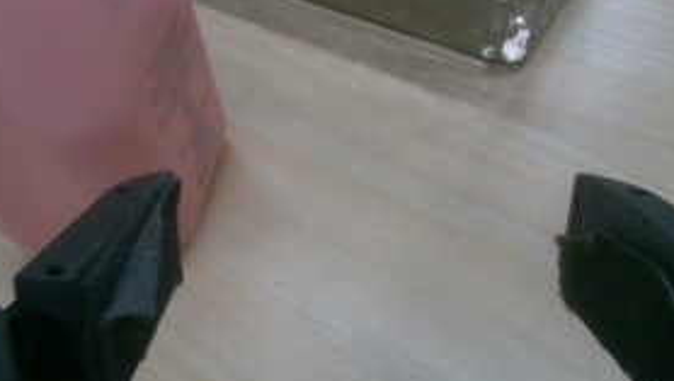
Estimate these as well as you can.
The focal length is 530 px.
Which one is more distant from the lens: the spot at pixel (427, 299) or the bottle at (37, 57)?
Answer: the spot at pixel (427, 299)
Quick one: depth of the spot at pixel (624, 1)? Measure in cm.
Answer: approx. 25 centimeters
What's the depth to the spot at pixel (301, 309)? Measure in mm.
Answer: approx. 164 millimeters
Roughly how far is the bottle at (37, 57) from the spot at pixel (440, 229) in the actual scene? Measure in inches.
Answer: approx. 5 inches
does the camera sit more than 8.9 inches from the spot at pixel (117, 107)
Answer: no
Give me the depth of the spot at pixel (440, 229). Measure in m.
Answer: approx. 0.18 meters
